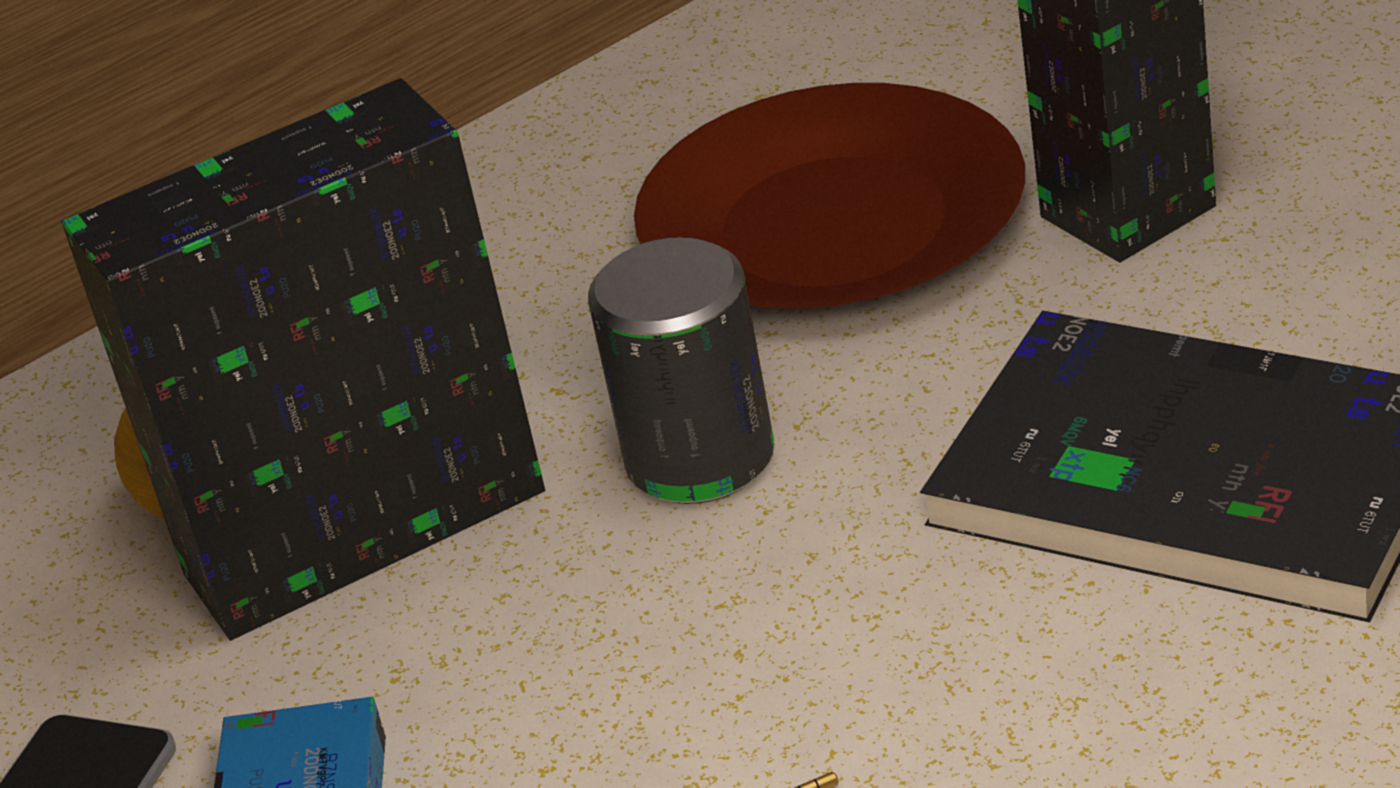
- estimated depth of the can at pixel (x=682, y=369): 139 centimeters.
- the box at pixel (x=311, y=353) depth: 136 centimeters.
- the plate at pixel (x=838, y=190) z-depth: 163 centimeters.
- real distance the plate at pixel (x=838, y=190) to the can at pixel (x=682, y=369): 27 centimeters.
- the spot at pixel (x=432, y=84) depth: 358 centimeters.
- viewer distance to the spot at pixel (x=696, y=318): 138 centimeters.
